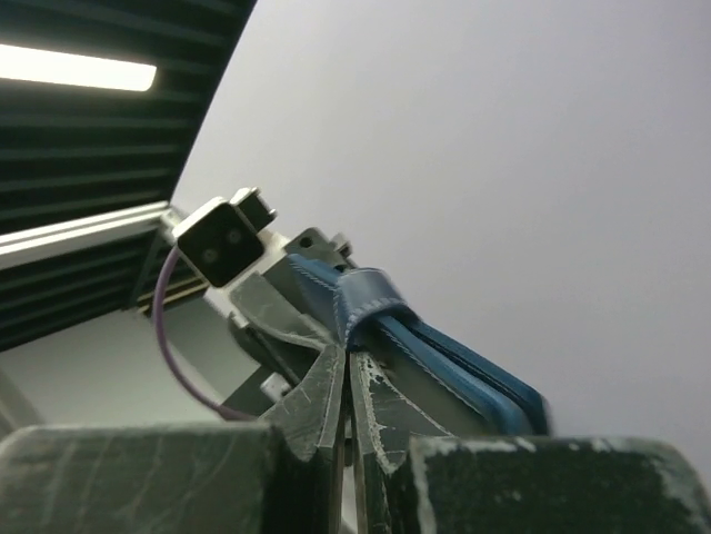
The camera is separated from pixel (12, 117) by 71 inches.
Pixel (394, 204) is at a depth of 26 inches.
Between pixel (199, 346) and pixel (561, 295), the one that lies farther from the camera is pixel (199, 346).
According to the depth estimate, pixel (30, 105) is 72 inches from the camera.
